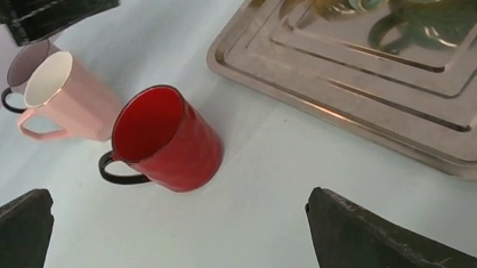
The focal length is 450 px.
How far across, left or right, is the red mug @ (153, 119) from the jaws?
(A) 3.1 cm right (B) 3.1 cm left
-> (B)
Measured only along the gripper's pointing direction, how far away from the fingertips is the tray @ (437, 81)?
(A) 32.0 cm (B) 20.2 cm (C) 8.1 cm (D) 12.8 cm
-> (B)
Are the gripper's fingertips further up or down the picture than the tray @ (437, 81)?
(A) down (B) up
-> (A)
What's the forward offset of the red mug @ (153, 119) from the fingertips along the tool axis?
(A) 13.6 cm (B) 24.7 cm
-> (B)
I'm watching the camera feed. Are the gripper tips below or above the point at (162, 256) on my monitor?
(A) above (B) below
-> (A)
